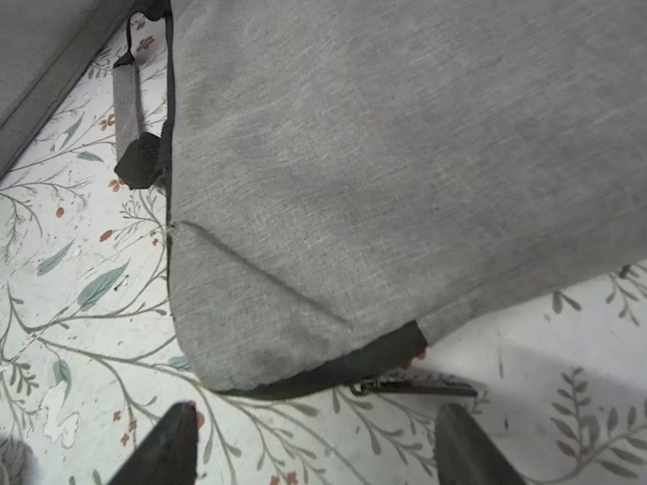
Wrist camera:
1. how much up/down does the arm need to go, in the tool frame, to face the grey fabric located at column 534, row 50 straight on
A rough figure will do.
Up 64 millimeters.
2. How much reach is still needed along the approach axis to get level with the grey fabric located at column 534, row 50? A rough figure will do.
91 millimeters.
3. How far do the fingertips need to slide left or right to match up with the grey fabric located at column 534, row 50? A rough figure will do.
Right 76 millimeters.
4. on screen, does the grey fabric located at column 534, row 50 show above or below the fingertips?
Above.
